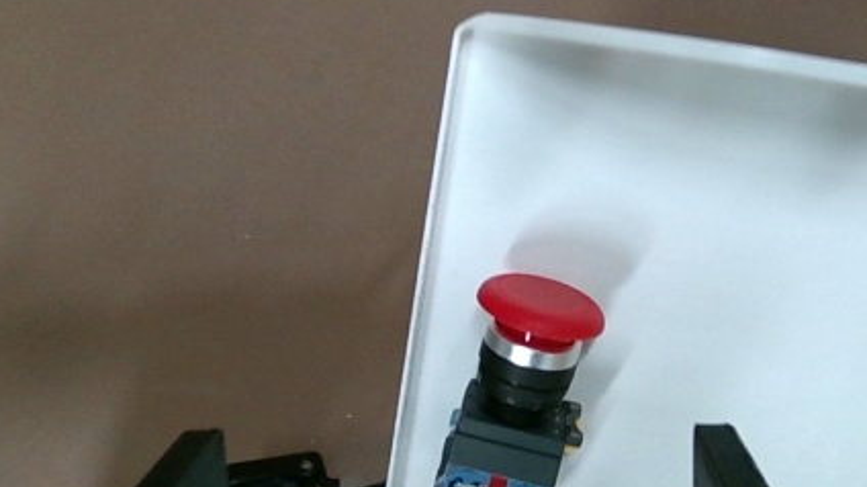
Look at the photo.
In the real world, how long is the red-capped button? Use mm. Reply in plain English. About 38 mm.
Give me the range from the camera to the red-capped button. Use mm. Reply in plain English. About 232 mm from the camera.
